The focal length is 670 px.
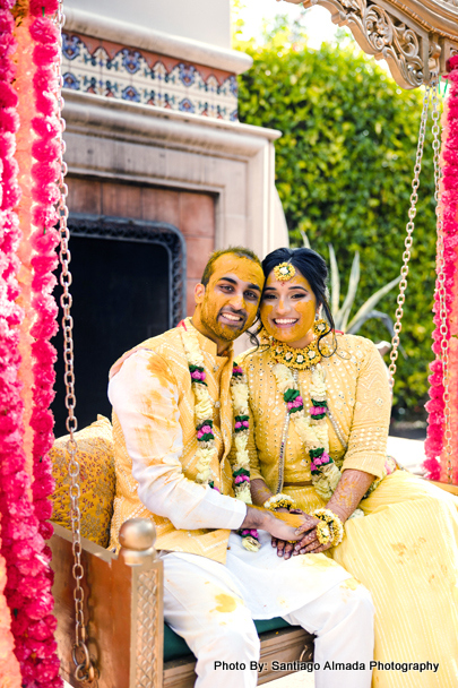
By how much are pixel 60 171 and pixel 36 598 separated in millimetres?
1448

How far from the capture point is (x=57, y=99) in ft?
7.63

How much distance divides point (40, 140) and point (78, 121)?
288 centimetres

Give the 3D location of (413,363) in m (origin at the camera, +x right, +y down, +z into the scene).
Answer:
(2.50, 0.27, 9.04)

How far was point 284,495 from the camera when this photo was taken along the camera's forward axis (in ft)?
10.0

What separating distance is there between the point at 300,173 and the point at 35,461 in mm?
6724

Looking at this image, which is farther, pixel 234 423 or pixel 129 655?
pixel 234 423

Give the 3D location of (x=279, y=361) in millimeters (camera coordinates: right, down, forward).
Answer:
(257, 89, 3373)

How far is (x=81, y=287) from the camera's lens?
5.61 m

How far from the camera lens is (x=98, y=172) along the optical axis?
16.9 ft

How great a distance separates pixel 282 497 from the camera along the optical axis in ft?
9.90

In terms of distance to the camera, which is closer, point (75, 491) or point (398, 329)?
point (75, 491)

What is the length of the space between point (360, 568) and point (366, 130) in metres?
7.03

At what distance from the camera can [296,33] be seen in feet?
36.9

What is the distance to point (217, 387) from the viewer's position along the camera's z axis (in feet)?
10.1

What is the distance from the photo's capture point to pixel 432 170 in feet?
28.8

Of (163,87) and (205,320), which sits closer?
(205,320)

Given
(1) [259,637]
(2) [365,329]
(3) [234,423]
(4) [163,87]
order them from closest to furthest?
(1) [259,637]
(3) [234,423]
(4) [163,87]
(2) [365,329]

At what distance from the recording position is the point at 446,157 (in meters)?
3.80

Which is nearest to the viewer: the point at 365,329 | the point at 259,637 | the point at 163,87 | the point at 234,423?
the point at 259,637

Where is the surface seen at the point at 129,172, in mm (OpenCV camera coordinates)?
(-793, -1366, 5320)

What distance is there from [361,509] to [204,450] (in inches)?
34.9

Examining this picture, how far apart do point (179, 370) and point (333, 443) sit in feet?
2.89
